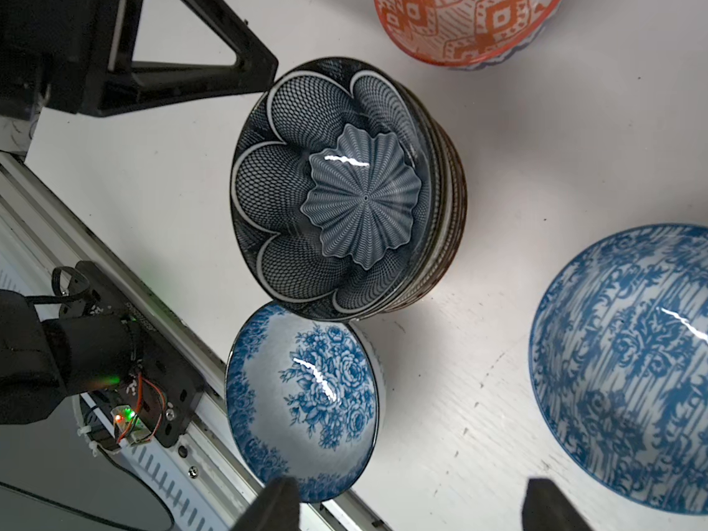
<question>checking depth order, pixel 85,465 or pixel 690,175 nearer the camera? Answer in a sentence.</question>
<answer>Pixel 690,175 sits closer.</answer>
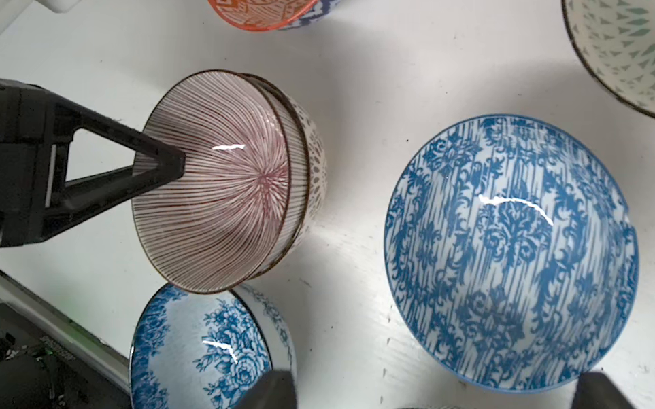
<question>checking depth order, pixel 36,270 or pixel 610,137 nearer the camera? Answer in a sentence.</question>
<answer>Pixel 610,137 sits closer.</answer>
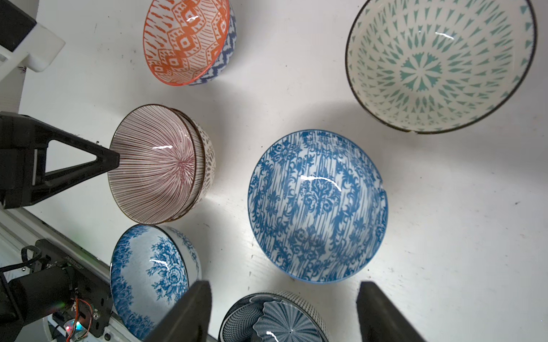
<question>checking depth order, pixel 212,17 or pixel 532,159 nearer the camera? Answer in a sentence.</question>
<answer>Pixel 532,159 sits closer.</answer>
